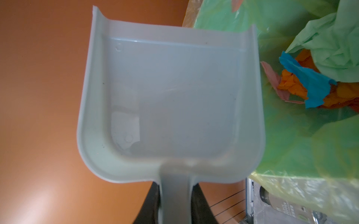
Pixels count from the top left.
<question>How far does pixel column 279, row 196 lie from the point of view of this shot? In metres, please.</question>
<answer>0.115 m</answer>
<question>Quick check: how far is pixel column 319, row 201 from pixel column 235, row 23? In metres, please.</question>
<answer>0.218 m</answer>
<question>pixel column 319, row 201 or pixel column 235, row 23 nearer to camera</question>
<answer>pixel column 319, row 201</answer>
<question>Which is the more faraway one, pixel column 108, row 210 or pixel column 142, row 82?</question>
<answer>pixel column 108, row 210</answer>
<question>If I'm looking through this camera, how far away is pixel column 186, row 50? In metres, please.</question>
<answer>0.107 m</answer>
